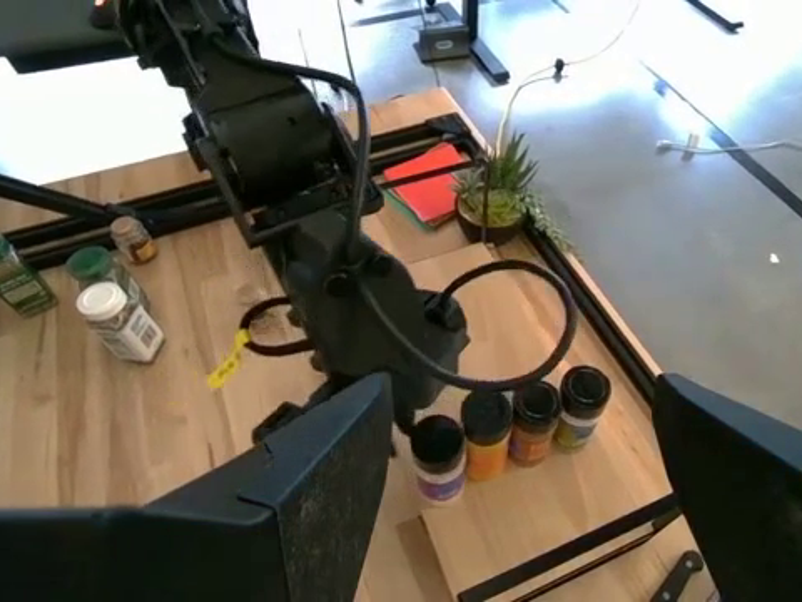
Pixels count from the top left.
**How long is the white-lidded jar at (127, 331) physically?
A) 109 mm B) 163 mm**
A)

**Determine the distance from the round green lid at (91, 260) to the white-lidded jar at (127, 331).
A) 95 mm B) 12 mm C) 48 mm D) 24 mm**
A)

